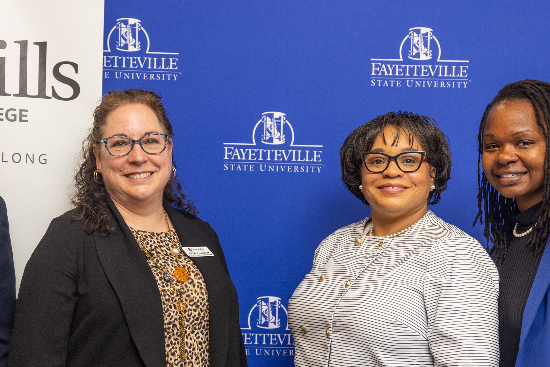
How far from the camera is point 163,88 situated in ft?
7.48

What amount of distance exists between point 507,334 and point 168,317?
0.87 m

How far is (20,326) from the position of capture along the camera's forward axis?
143 cm

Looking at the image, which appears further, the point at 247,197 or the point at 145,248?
the point at 247,197

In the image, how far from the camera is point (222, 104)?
2.30 m

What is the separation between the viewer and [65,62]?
1.90 metres

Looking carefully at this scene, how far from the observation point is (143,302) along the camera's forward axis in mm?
1461

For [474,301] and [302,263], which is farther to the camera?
[302,263]

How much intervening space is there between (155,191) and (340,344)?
2.05ft

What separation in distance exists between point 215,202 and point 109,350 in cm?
93

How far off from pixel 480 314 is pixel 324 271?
0.43 m

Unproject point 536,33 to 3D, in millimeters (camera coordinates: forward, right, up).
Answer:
(2411, 993, 563)

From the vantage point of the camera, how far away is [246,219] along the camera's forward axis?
2.30 meters

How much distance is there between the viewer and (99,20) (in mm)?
1942

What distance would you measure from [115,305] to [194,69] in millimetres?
1113

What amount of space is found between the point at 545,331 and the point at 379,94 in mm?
1143

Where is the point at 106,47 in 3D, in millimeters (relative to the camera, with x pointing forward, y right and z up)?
(2261, -625, 499)

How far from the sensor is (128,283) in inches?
58.0

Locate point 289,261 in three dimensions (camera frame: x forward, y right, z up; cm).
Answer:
(230, 5, -30)

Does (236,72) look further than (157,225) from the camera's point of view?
Yes

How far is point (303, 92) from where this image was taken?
232 centimetres
